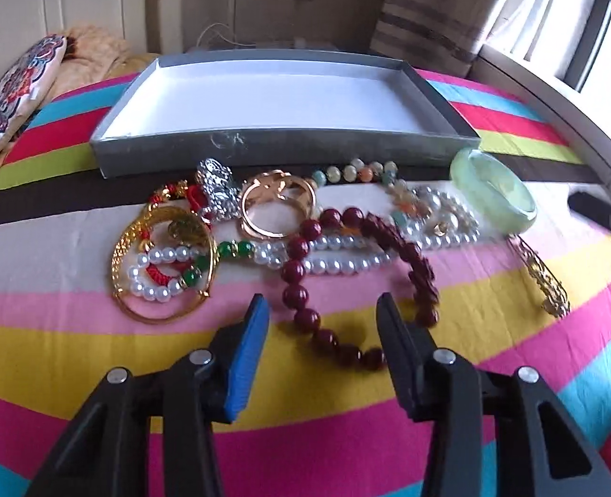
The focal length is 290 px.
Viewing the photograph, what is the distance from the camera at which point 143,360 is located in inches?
4.37

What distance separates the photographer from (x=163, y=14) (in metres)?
0.61

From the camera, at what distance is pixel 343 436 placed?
0.10 meters

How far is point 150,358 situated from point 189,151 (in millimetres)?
125

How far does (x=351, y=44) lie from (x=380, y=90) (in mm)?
834

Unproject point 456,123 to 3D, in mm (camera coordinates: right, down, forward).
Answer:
(132, -108, 215)

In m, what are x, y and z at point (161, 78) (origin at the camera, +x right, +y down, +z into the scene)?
(-0.160, -0.179, 0.250)

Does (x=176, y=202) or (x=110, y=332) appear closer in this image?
(x=110, y=332)

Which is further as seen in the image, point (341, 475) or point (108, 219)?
point (108, 219)

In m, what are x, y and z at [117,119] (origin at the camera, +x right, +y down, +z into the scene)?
(-0.152, -0.099, 0.182)

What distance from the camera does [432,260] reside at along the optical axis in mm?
157

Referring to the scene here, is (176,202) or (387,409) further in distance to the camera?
(176,202)

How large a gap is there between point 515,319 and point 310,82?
28.3cm

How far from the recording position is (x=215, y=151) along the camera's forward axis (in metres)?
0.17

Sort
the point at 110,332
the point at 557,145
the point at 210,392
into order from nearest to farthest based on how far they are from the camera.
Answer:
1. the point at 210,392
2. the point at 110,332
3. the point at 557,145

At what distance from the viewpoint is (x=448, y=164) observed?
0.684ft

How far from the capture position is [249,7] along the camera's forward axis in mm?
701

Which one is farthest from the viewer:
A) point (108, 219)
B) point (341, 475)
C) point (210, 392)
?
point (108, 219)

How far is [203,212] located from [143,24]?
971mm

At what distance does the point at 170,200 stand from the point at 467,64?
649mm

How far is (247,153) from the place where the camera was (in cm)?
17.9

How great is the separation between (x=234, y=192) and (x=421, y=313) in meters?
0.12

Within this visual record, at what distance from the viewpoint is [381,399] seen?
0.370ft
